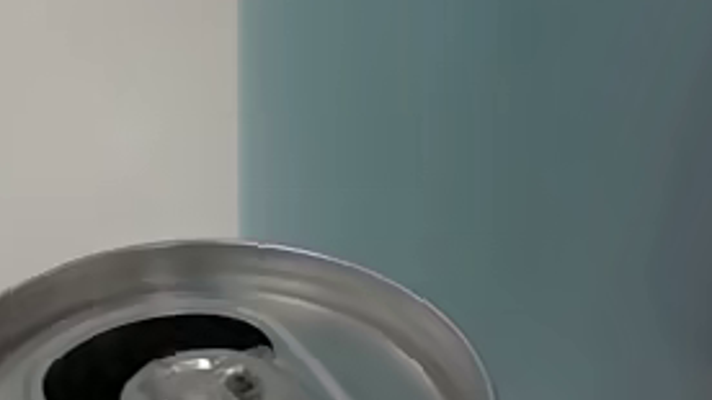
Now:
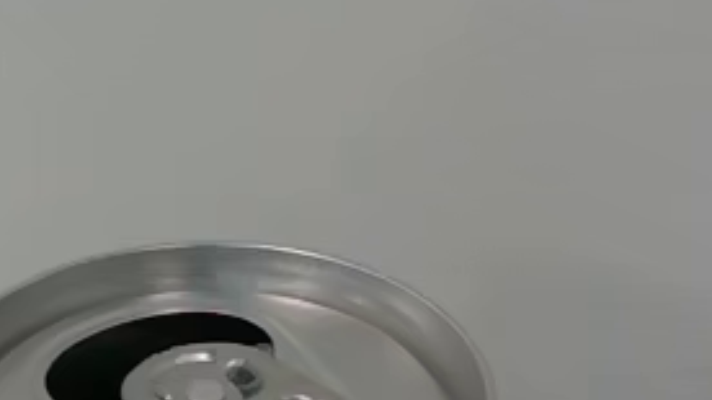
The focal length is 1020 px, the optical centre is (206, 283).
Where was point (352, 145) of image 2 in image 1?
out of view
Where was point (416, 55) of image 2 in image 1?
out of view
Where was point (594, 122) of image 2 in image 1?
out of view
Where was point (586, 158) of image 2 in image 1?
out of view
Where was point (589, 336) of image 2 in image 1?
out of view
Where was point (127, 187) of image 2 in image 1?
out of view
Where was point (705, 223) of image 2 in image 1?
out of view
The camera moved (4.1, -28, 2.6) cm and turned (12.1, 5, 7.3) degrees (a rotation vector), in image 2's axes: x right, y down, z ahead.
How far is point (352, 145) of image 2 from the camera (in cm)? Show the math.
Same point in image 1: out of view, so can't triangulate
Depth ~ 19.7 cm
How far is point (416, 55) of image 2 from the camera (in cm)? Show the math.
Same point in image 1: out of view, so can't triangulate
Depth ~ 18.0 cm
